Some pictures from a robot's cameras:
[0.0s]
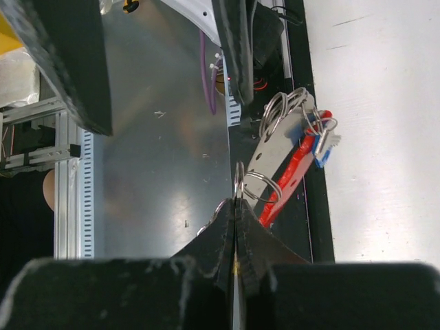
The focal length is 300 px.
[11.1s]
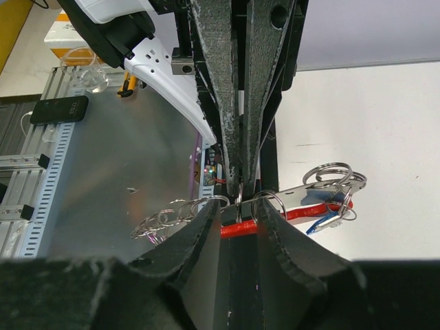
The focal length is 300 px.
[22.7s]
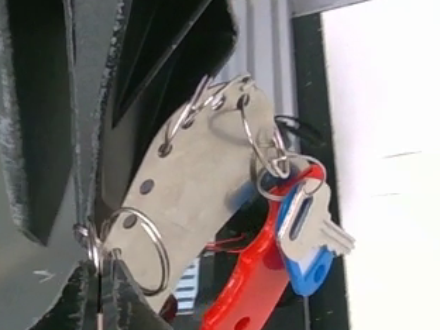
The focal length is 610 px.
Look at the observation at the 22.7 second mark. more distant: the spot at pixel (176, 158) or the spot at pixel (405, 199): The spot at pixel (405, 199).
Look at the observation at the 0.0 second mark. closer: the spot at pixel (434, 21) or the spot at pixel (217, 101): The spot at pixel (434, 21).
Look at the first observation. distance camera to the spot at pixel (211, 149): 56.3 cm.
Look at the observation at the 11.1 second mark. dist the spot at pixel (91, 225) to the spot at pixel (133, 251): 11.7 cm.
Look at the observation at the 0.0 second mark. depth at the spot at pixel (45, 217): 82.2 cm.
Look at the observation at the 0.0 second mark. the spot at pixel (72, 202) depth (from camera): 70.2 cm.
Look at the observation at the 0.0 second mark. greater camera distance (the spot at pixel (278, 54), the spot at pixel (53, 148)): The spot at pixel (53, 148).
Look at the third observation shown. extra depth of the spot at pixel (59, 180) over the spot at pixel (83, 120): 3.2 cm.
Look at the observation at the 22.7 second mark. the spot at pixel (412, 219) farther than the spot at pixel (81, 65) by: 42.0 cm.
